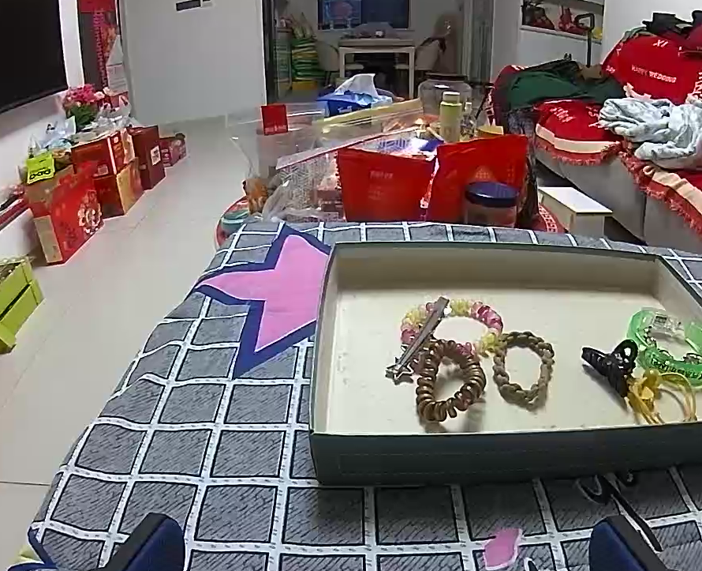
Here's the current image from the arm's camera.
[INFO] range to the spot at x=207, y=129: 4.2 m
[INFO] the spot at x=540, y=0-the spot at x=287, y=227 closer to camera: the spot at x=287, y=227
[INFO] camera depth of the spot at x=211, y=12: 4.0 m
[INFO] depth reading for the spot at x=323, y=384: 0.3 m
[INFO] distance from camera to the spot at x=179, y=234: 2.0 m
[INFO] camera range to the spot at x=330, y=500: 0.2 m
